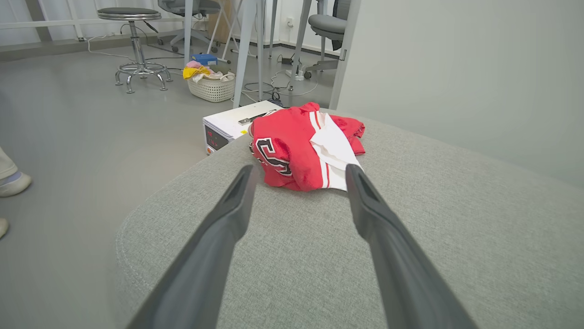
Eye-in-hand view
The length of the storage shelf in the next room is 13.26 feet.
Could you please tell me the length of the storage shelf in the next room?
13.26 feet
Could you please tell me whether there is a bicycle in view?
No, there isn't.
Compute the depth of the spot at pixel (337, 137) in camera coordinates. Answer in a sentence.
It's 31.5 centimeters away.
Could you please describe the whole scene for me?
A red and white piece of clothing lies crumpled on a grey, textured surface, in front of two dark gripper fingers. Behind it are a white box, a light-coloured basket holding colourful items, a round stool and some office chairs on a grey floor. A pale panel stands to the right, and part of a person's shoe can be seen at the left edge.
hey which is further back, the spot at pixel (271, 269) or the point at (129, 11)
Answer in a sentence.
The point at (129, 11) is deeper.
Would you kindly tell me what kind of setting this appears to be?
It appears to be an indoor workspace, such as an office or a lab.
